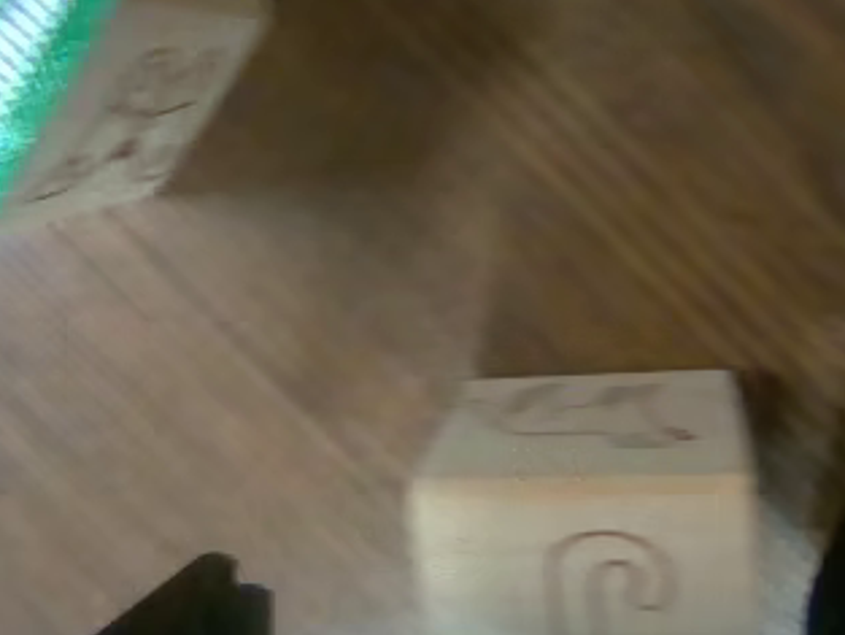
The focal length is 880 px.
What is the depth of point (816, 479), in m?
0.102
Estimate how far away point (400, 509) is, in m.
0.113
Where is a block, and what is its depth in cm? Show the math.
Position in the image: (581, 490)
Edges: (420, 577), (755, 569)
Size in the image = √((755 - 420)² + (577 - 569)²) = 335 px
Actual size ≈ 3.0 cm
Distance from the camera = focal length × actual size / size in the image = 880 × 3.0 / 335 = 7.9 cm
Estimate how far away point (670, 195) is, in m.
0.098
